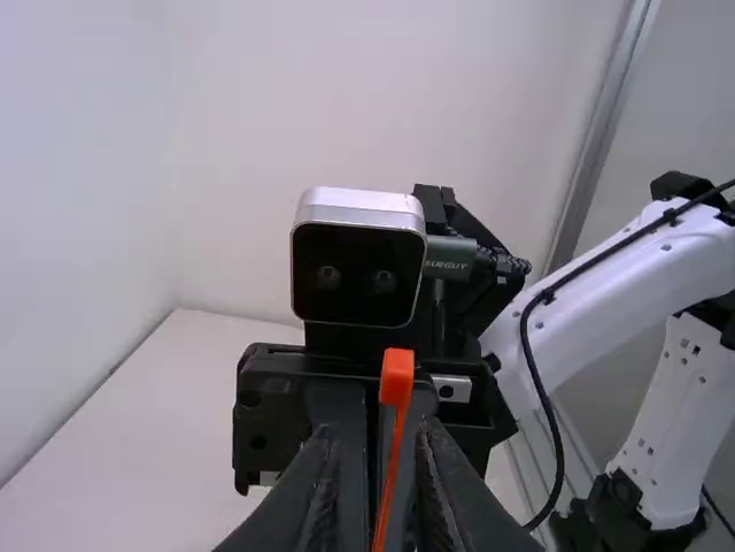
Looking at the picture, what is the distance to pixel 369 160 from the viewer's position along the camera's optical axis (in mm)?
869

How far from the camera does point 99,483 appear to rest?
561mm

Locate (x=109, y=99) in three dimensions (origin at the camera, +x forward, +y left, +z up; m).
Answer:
(0.671, 0.405, 0.273)

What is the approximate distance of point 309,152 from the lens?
86.6cm

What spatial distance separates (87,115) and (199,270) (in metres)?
0.40

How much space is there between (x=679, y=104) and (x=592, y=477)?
620 millimetres

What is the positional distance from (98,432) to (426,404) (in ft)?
2.16

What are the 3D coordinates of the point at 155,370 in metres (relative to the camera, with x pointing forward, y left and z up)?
(0.782, 0.389, -0.159)

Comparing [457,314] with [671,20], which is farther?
[671,20]

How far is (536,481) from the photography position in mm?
647

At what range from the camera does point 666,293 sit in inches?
11.64

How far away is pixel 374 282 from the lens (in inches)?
6.10

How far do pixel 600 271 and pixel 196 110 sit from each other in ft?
2.60

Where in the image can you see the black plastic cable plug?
(450, 265)

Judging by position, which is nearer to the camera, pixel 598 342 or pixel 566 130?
pixel 598 342

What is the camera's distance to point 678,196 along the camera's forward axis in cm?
32.1

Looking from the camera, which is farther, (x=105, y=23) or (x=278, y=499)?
(x=105, y=23)

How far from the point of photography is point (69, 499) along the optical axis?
0.53 m
